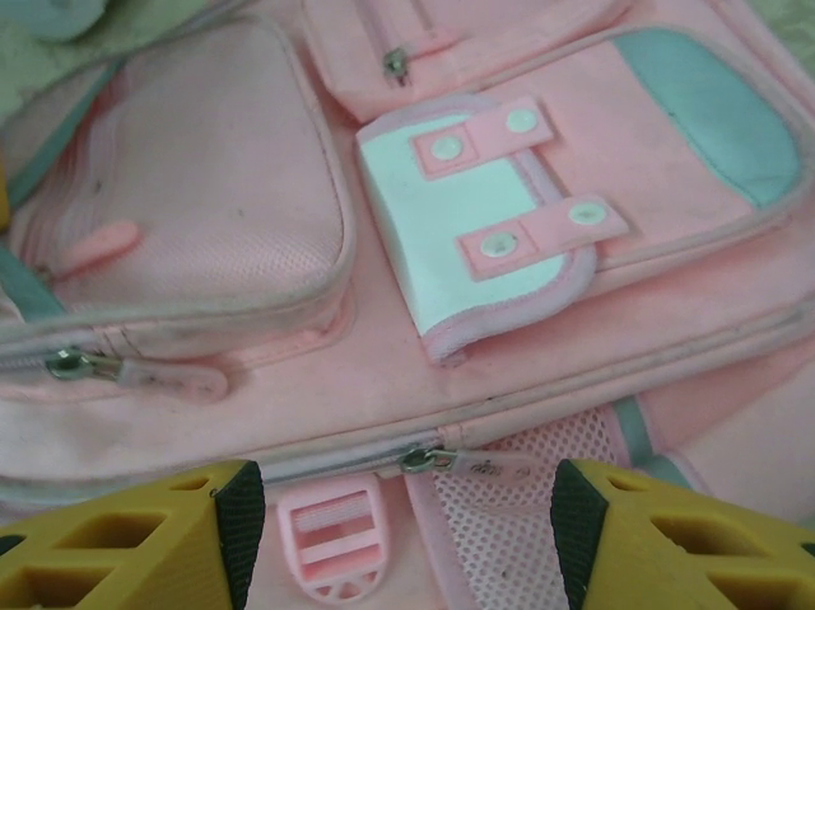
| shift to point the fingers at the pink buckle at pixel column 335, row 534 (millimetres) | left 25 and down 63 |
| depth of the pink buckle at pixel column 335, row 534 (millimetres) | 159 |
